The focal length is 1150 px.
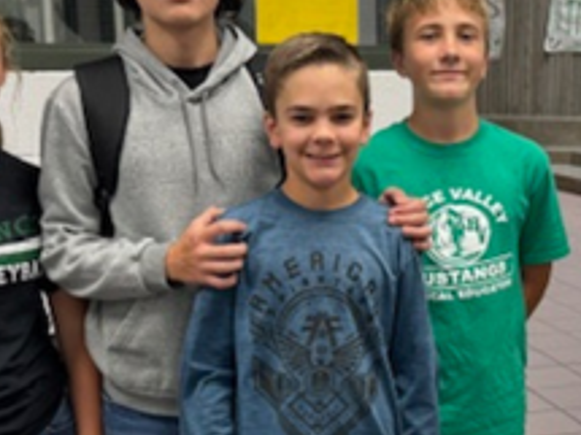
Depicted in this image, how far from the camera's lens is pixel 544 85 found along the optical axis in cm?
1120

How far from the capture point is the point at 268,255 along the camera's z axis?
1.61 meters

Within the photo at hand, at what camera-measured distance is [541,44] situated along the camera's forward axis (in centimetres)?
1111

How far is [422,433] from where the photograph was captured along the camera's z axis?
1.66m

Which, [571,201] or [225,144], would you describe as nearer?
[225,144]

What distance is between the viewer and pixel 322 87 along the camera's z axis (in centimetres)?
158

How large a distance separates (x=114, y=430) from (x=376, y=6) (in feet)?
4.96

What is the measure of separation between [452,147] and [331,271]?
0.36 metres

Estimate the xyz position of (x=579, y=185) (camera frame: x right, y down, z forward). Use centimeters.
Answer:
(247, -28, 971)

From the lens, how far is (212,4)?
172cm

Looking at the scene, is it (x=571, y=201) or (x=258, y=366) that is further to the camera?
(x=571, y=201)

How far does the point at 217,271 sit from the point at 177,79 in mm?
312

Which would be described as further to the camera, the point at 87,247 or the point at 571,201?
the point at 571,201

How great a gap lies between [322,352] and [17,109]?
51.1 inches

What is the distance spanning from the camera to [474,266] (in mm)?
1812

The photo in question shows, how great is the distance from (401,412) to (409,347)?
3.8 inches

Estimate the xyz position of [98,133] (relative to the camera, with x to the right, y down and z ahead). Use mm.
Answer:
(-267, -115, 1673)

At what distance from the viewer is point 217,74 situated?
171cm

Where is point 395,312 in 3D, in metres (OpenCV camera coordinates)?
(0.15, 0.14, 1.67)

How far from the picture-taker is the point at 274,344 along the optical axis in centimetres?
160

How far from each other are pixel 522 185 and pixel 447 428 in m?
0.42
